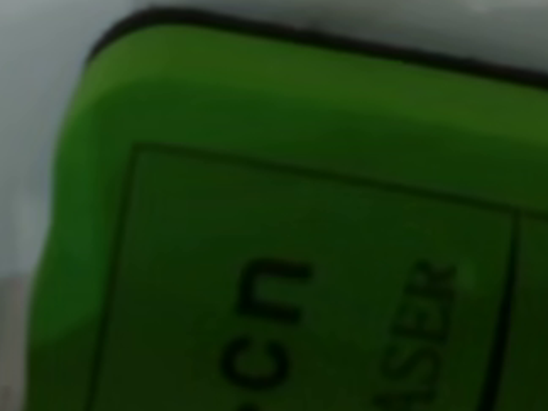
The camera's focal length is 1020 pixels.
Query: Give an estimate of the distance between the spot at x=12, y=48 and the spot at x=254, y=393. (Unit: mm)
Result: 45 mm
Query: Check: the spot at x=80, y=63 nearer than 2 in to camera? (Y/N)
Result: N
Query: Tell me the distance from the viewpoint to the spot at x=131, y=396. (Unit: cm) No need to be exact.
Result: 10 cm
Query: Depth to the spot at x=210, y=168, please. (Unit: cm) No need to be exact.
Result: 9 cm
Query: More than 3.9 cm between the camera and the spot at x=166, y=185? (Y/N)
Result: Y
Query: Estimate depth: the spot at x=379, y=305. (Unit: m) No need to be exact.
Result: 0.10 m
